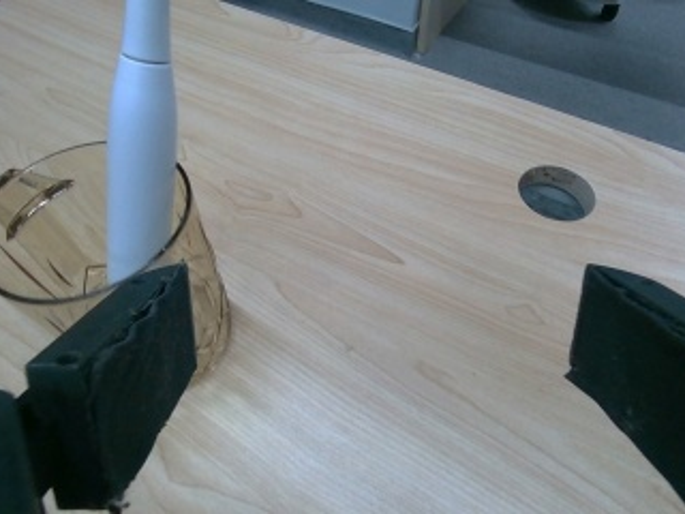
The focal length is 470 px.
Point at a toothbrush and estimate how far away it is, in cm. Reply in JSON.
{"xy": [142, 140], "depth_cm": 16.0}
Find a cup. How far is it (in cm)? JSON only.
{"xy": [90, 251], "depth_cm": 22.6}
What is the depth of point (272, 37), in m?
0.42
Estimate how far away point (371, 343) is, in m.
0.25
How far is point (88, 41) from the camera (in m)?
0.41
